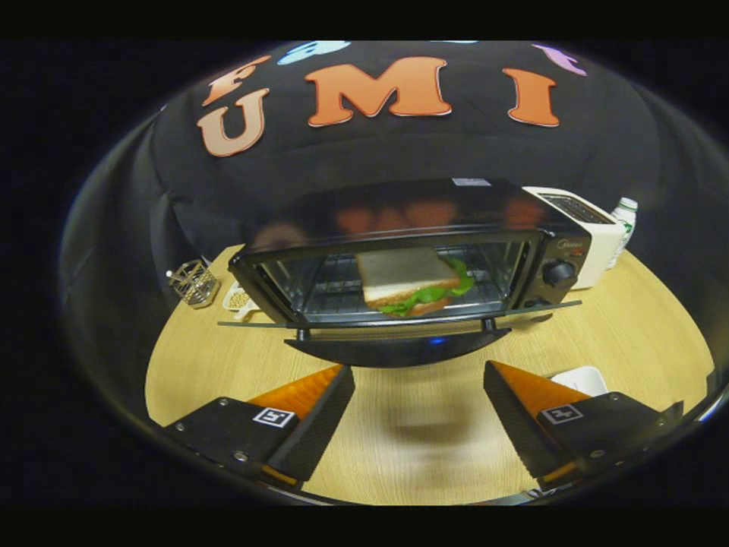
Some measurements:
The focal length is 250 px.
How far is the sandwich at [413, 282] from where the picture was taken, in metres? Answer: The sandwich at [413, 282] sits about 0.28 metres away.
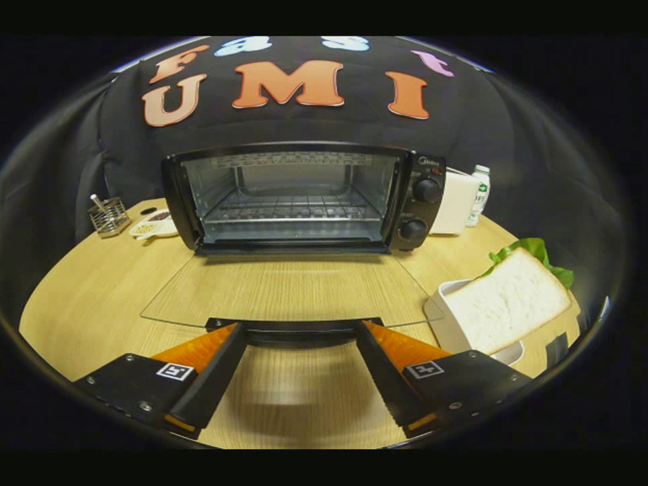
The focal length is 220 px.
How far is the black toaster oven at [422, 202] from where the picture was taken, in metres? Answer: The black toaster oven at [422, 202] sits about 0.27 metres away.
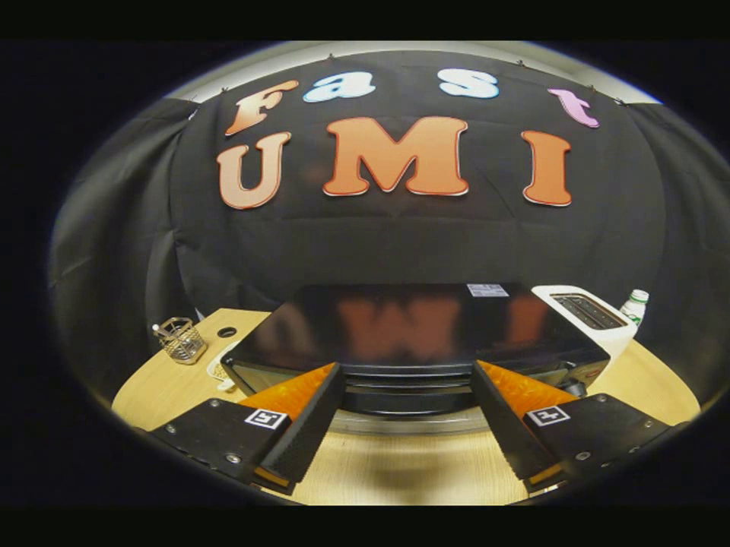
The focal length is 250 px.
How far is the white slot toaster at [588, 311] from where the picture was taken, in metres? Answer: The white slot toaster at [588, 311] sits about 0.27 metres away.
